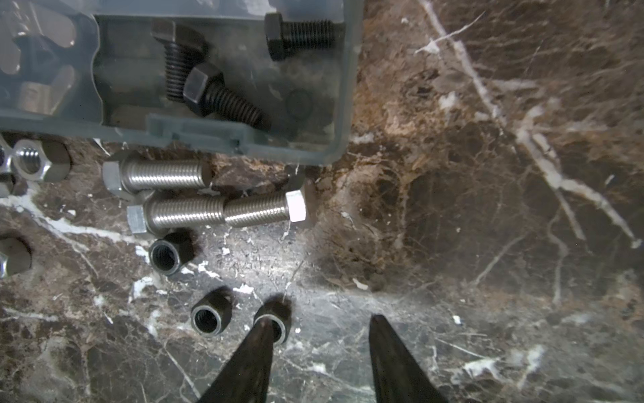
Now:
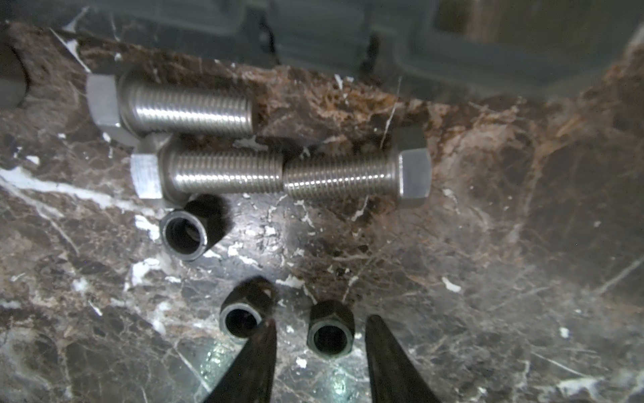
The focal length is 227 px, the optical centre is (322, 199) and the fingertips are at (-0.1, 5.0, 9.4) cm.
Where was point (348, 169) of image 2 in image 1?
[262, 205]
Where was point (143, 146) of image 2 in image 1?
[136, 200]
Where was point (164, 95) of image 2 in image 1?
[147, 168]
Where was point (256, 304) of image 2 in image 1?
[216, 306]
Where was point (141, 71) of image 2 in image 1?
[136, 153]
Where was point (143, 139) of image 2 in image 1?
[136, 195]
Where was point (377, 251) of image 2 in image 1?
[302, 261]
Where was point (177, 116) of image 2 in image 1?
[155, 179]
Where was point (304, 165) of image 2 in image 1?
[235, 204]
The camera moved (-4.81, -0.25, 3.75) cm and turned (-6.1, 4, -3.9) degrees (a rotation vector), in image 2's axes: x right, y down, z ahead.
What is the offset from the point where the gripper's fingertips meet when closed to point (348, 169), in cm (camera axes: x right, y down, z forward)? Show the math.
Same point in image 1: (262, 205)
Lens distortion: small
With the camera's turn undone = (262, 205) rotated by (6.1, -4, 3.9) degrees = (245, 176)
Shift in x = 245 - 348 = -103 px
Pixels from centre = 245 - 322 = -77 px
Depth = (focal length * move right - pixels from centre * move ahead) / shift = (227 * (-4.81) - (-77) * 3.75) / (-103) = (-1091.87 - (-288.75)) / (-103) = -803.12 / (-103) = 7.8 cm
Right of the camera = (x - centre x) * depth / focal length = (348 - 322) * 7.8 / 227 = 0.9 cm
Down from the camera = (y - centre y) * depth / focal length = (169 - 199) * 7.8 / 227 = -1.0 cm
Offset = (right, down, depth) - fingertips = (0.9, -1.0, 7.8) - (-0.1, 5.0, 9.4) = (1.0, -6.0, -1.6) cm
Is that point where the fingertips would close? no
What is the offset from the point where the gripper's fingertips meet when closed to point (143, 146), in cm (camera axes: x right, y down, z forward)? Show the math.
Same point in image 1: (136, 200)
Lens distortion: small
With the camera's turn undone = (136, 200) rotated by (6.1, -4, 3.9) degrees = (107, 161)
Shift in x = 107 - 143 = -36 px
Pixels from centre = 107 - 322 = -215 px
Depth = (focal length * move right - pixels from centre * move ahead) / shift = (227 * (-4.81) - (-215) * 3.75) / (-36) = (-1091.87 - (-806.25)) / (-36) = -285.62 / (-36) = 7.9 cm
Right of the camera ~ -6.3 cm
Down from the camera ~ -1.7 cm
Offset = (right, down, depth) - fingertips = (-6.3, -1.7, 7.9) - (-0.1, 5.0, 9.4) = (-6.2, -6.7, -1.5) cm
Is that point where the fingertips would close? no
